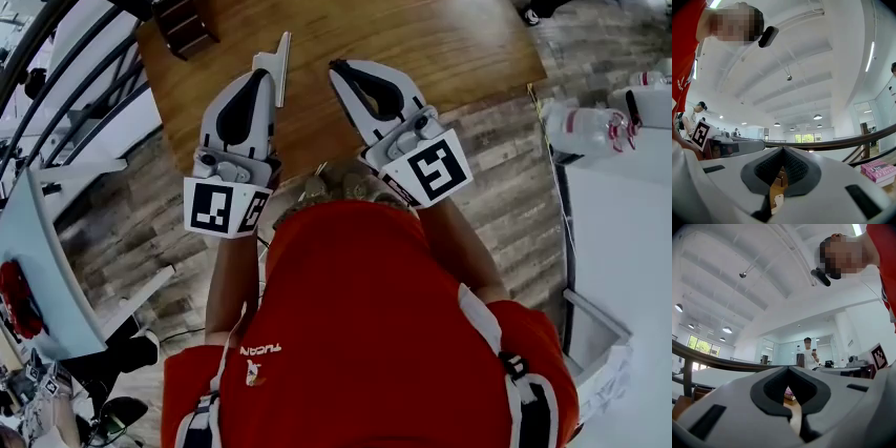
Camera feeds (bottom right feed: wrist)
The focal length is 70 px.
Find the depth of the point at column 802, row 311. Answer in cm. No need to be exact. About 192 centimeters
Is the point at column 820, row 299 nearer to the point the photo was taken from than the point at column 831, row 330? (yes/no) Yes
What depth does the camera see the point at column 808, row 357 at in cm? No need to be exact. About 148 centimeters
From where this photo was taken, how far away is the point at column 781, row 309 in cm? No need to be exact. About 267 centimeters
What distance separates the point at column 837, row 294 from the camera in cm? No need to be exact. About 128 centimeters
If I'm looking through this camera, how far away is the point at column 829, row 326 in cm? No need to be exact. About 312 centimeters
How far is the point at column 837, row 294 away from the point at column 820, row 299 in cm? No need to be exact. About 53 centimeters
